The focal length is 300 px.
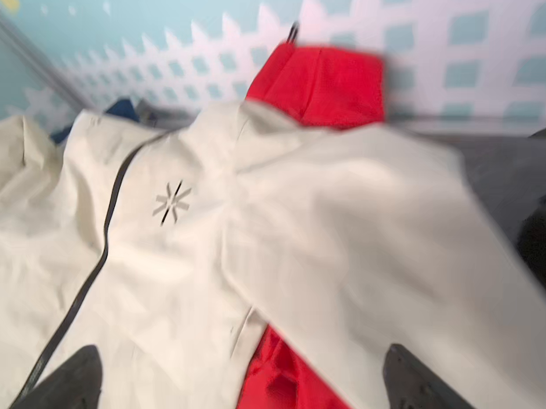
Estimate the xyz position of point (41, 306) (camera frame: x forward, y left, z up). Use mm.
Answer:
(345, 293, -120)

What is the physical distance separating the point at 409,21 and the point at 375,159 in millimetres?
202

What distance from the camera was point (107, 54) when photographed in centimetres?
56.1

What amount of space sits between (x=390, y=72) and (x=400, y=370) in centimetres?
36.7

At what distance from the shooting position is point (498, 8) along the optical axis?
0.295 meters

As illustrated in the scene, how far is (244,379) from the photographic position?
8.49 inches

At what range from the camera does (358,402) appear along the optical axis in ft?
0.576

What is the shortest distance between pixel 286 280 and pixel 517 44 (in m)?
0.317

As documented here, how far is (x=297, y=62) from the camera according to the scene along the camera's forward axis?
1.200 feet

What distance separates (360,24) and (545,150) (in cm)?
21.9

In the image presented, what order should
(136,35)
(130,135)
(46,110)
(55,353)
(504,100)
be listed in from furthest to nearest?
(46,110)
(136,35)
(130,135)
(504,100)
(55,353)

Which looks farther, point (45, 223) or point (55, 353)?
point (45, 223)

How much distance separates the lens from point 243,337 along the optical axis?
0.733 ft

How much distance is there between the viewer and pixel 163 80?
0.565m

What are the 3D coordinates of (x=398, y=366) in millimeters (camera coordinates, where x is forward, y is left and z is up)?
(93, -37, -45)

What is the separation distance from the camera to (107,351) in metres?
0.296

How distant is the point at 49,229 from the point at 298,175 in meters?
0.351

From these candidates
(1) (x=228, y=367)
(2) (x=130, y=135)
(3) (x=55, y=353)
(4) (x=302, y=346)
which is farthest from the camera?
(2) (x=130, y=135)

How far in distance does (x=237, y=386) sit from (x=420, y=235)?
0.530 feet

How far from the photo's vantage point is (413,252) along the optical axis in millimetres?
203

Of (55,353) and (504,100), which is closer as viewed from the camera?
(55,353)

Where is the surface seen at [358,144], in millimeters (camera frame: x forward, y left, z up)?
(231, -63, 43)

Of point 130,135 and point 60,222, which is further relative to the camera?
point 130,135
